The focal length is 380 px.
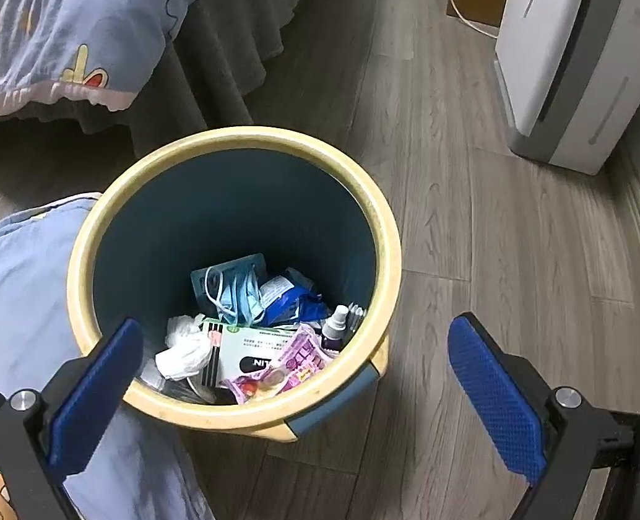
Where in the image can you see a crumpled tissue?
(183, 350)

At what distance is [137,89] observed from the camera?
0.980 ft

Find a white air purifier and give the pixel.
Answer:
[585,9]

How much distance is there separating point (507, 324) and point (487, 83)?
0.630m

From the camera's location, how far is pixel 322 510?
0.401 meters

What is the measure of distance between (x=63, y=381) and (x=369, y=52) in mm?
1002

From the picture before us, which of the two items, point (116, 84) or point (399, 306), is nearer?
point (116, 84)

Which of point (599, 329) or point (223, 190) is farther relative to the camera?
point (599, 329)

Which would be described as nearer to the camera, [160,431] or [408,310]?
[160,431]

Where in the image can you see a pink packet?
(282, 362)

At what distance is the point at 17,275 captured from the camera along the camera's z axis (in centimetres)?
28.3

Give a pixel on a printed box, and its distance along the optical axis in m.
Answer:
(251, 346), 0.393 m

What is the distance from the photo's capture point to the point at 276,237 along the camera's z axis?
0.441m

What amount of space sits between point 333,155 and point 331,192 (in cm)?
3.4

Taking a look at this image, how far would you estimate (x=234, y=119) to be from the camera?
492 millimetres

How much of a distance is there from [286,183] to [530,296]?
17.15 inches

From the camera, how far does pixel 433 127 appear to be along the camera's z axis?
28.76 inches

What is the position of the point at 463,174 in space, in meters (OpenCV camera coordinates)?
(0.271, -0.153, 0.666)

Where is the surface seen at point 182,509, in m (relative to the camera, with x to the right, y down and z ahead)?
(-0.111, 0.218, 0.260)

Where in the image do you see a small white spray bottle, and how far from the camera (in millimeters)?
[335, 325], 412 millimeters

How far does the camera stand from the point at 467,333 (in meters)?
0.102

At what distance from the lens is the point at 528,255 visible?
0.580 meters
